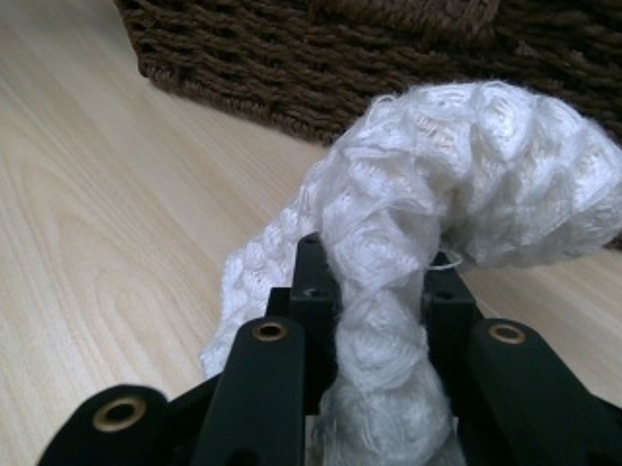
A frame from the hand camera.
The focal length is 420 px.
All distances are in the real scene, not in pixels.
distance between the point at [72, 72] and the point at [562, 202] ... 26.5 centimetres.
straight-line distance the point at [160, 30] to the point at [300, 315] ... 17.3 centimetres.
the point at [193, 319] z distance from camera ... 16.1 centimetres.
